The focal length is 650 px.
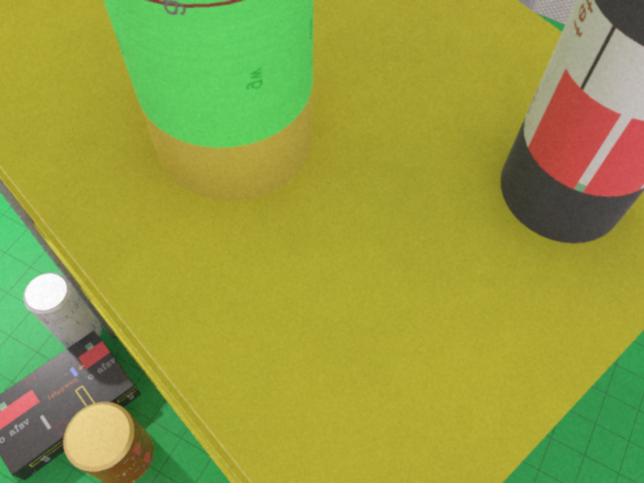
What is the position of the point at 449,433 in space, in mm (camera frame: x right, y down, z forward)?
(50, 75, 251)

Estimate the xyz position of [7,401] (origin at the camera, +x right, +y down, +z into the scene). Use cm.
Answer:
(-37.7, 19.3, 80.0)

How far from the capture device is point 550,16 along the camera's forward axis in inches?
82.73

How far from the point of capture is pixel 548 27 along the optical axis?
0.36 metres

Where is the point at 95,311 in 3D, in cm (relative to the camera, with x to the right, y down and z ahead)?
(-27.4, 8.5, 80.1)

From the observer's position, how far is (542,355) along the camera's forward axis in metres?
0.27

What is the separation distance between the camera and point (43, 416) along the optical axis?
0.79 metres

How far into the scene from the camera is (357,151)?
0.32m

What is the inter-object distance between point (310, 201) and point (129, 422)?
1.692 ft

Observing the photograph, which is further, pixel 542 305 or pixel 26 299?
pixel 26 299

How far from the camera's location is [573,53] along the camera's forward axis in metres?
0.22

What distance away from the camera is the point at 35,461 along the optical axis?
0.78m

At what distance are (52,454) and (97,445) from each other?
4.88 inches

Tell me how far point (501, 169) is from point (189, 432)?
634mm

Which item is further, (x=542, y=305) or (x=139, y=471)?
(x=139, y=471)

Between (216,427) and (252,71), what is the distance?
0.440 feet

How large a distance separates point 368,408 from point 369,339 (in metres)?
0.03

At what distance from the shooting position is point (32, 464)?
77.8 cm

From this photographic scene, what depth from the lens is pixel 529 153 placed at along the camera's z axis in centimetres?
26.9

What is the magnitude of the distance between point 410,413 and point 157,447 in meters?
0.64
